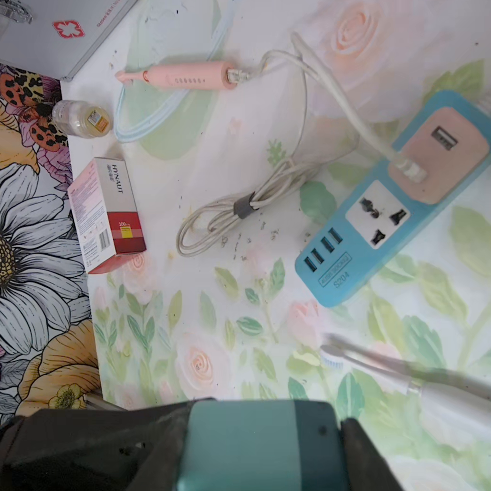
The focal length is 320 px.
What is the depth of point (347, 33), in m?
0.26
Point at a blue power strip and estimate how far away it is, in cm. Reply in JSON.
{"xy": [339, 260], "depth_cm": 25.1}
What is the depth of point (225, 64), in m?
0.31
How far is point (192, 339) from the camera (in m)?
0.42
